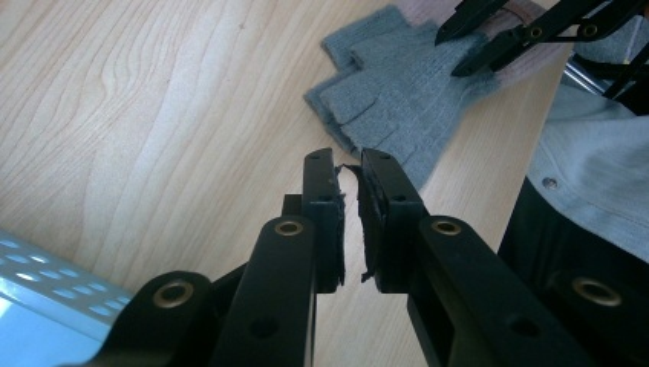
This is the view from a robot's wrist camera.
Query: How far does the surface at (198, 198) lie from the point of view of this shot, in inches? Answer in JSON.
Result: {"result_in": 7.8}
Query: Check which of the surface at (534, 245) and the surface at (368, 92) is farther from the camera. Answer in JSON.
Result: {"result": "surface at (534, 245)"}
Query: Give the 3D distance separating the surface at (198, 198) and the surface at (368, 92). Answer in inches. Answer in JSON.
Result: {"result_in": 4.8}
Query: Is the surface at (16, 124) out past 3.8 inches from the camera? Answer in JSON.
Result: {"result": true}
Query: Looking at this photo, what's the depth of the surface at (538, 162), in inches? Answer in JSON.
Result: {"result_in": 10.6}
